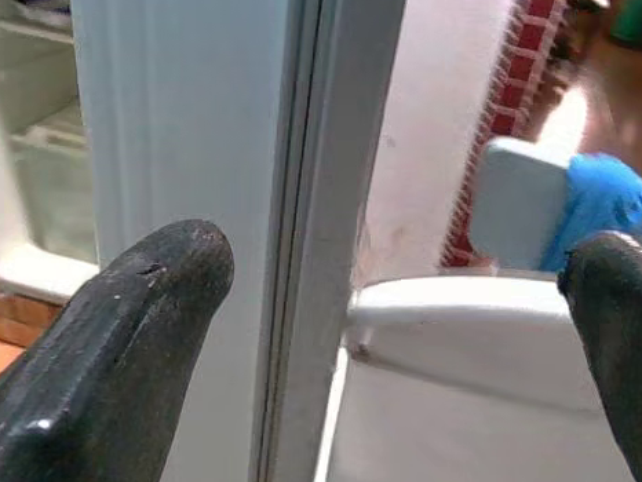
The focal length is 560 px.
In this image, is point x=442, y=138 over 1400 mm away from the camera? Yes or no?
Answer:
no
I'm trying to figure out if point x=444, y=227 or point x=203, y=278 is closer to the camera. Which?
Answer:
point x=203, y=278
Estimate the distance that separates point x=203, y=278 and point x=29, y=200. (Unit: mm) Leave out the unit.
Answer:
944
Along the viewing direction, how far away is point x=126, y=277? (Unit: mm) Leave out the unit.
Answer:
76
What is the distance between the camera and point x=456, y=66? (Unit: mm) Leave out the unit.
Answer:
861
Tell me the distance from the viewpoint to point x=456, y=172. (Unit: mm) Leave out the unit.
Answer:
940
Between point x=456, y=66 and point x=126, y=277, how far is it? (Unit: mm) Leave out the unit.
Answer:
868
